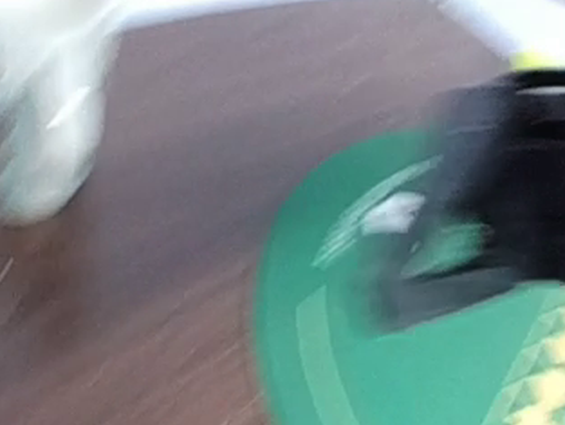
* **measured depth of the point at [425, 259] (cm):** 16.2
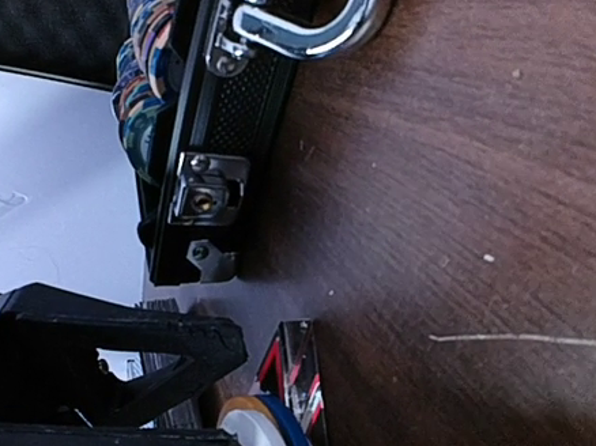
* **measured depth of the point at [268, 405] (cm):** 10.8
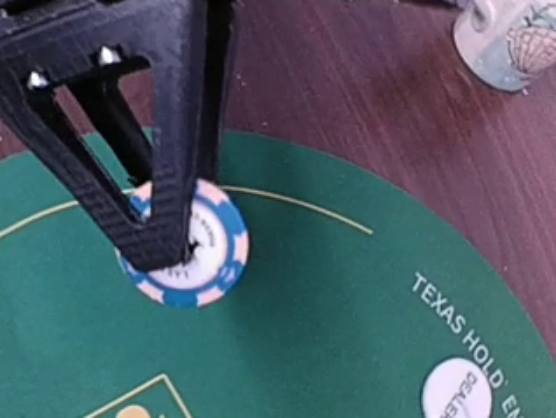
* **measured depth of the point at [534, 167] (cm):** 40.8
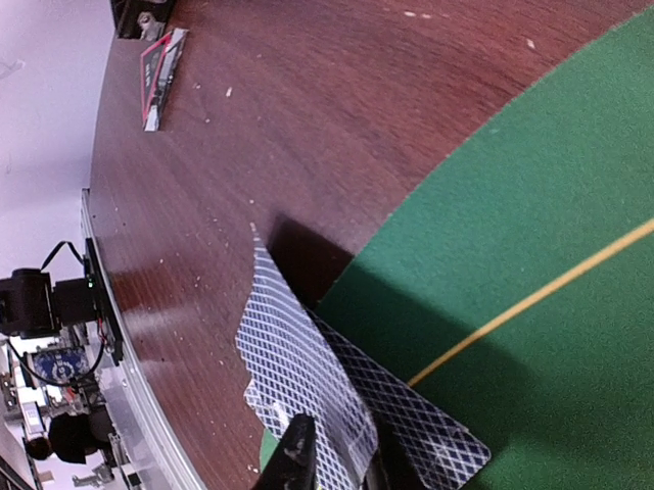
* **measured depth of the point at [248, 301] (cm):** 12.8
